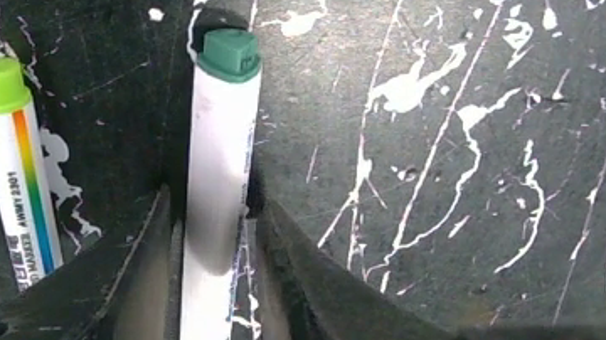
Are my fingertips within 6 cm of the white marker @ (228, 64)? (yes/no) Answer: Yes
